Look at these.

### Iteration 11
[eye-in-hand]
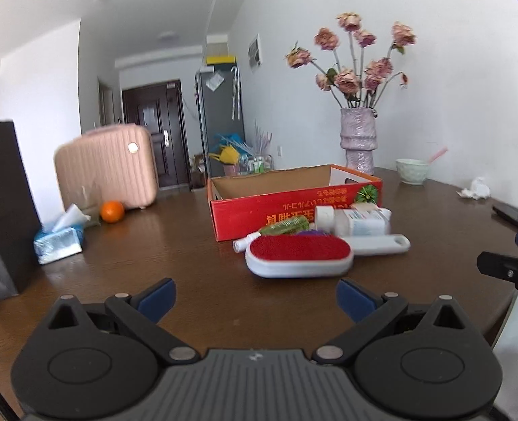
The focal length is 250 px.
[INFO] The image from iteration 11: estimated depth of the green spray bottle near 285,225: 0.392 m

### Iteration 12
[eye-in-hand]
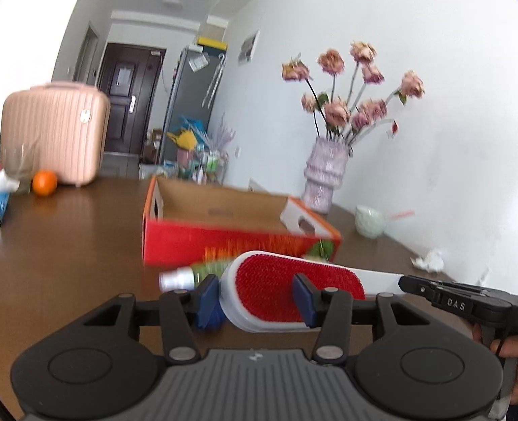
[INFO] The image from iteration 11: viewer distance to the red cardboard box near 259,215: 0.421 m
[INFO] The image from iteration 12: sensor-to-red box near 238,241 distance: 0.364 m
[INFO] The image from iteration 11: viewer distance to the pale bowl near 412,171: 0.653 m
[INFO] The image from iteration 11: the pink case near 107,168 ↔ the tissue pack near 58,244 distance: 0.279 m
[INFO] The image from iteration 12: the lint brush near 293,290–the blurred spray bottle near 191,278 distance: 0.196 m
